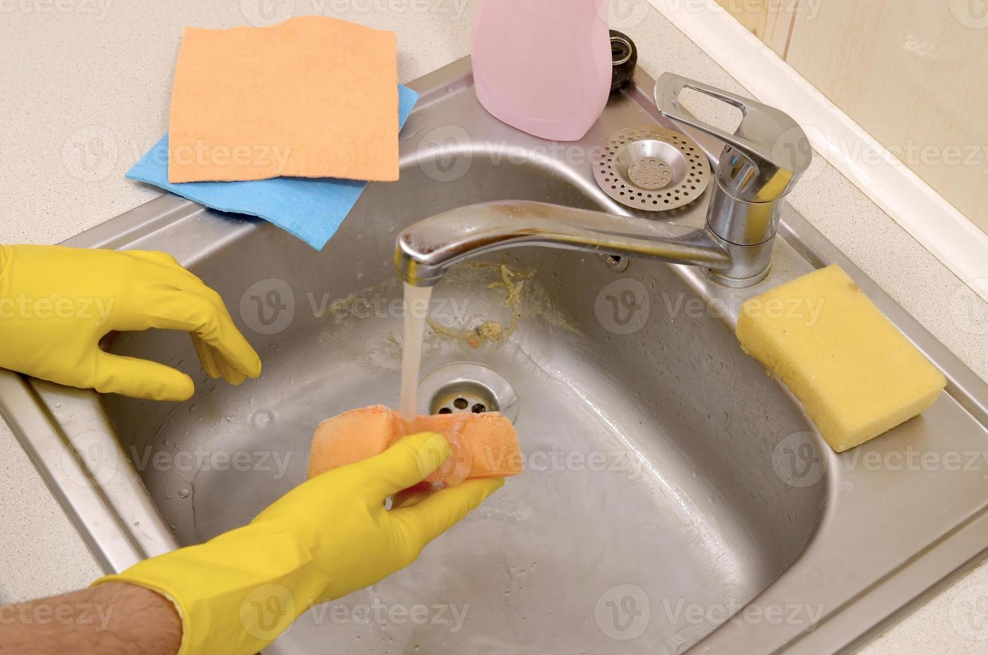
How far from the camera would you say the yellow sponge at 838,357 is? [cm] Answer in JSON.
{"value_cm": 77.2}
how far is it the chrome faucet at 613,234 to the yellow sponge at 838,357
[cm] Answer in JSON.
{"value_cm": 15.3}
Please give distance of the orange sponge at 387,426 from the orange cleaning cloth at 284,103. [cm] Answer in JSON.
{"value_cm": 22.8}
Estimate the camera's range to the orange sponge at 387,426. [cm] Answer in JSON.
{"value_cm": 79.5}
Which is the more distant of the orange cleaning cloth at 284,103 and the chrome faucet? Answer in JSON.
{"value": "orange cleaning cloth"}
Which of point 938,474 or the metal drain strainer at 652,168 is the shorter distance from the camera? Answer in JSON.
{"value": "point 938,474"}
